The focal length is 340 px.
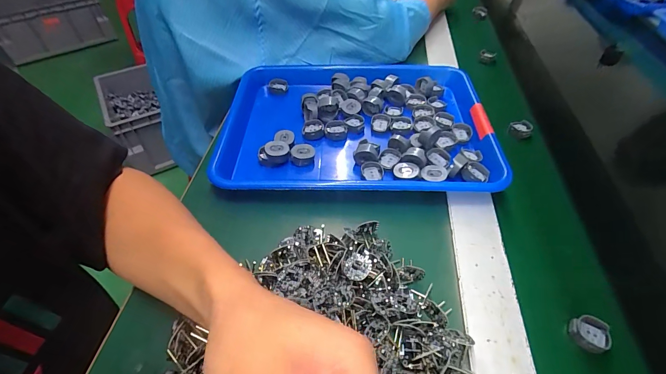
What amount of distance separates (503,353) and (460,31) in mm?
695

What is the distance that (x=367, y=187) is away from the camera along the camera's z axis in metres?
0.373

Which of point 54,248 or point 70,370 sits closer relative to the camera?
point 54,248

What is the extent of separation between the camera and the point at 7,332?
220mm

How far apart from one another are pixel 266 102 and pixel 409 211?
0.313 m

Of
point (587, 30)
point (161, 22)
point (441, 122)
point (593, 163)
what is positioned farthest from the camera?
point (593, 163)

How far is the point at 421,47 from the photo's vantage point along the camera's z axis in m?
0.650

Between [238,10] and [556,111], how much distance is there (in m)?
1.196

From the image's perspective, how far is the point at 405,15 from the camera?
53.0 cm

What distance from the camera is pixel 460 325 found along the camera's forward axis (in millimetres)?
285

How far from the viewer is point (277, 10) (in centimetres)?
49.7

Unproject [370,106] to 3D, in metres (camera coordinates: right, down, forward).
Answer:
(0.052, -0.111, 0.460)

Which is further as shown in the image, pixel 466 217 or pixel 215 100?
pixel 215 100

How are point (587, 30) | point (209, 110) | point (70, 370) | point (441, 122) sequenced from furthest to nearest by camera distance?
1. point (587, 30)
2. point (209, 110)
3. point (441, 122)
4. point (70, 370)

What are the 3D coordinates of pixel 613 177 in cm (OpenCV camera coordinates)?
(97.3, -3.5, 116.4)

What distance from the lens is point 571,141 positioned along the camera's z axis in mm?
1261

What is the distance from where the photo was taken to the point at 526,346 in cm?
27.2

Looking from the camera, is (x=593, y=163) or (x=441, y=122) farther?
(x=593, y=163)

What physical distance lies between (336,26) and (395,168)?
0.857 ft

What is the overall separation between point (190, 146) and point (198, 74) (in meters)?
0.218

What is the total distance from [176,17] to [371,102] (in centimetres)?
32.2

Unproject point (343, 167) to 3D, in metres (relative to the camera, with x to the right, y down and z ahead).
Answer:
(0.014, -0.024, 0.421)

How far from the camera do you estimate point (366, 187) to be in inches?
14.62
